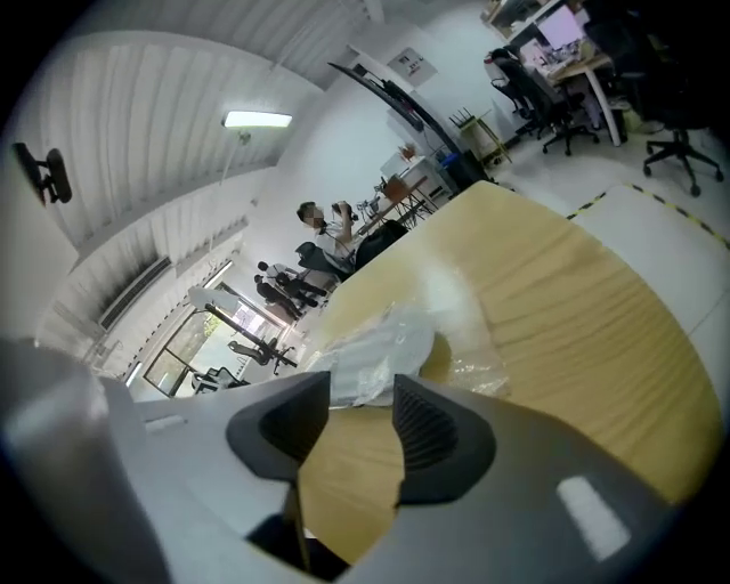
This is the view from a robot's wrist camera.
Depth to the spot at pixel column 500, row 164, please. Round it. roughly 1.7 meters
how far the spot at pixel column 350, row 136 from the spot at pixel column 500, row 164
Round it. roughly 2.4 meters
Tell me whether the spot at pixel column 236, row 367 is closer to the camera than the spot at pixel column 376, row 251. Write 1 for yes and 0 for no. 0
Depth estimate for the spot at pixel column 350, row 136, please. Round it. roughly 2.4 meters
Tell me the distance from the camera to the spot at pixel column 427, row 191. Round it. roughly 2.8 meters
